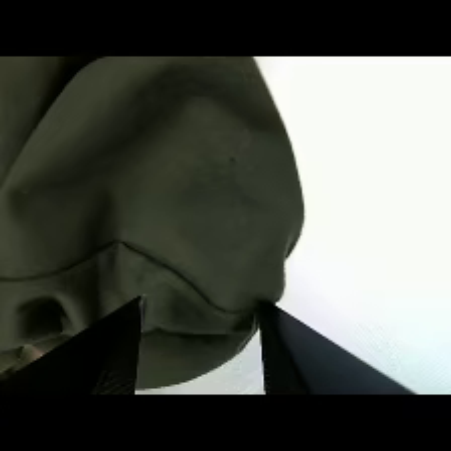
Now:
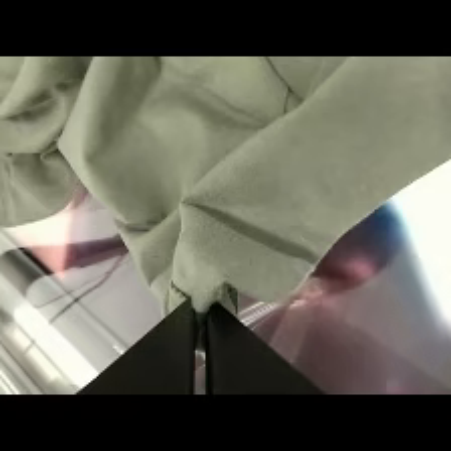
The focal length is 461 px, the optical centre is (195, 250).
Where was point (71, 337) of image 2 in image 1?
out of view
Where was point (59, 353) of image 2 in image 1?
out of view
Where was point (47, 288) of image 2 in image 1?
out of view
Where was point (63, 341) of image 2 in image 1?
out of view
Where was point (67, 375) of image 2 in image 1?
out of view
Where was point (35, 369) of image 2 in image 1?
out of view
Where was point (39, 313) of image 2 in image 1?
out of view
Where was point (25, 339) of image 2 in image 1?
out of view
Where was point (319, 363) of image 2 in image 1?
out of view
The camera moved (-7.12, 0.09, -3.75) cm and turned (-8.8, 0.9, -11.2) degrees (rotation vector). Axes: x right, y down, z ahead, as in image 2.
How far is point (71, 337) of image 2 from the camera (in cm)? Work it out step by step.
Match in image 1: out of view, so can't triangulate
Estimated depth ≈ 46.6 cm
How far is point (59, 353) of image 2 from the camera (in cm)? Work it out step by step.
Match in image 1: out of view, so can't triangulate
Estimated depth ≈ 48.2 cm
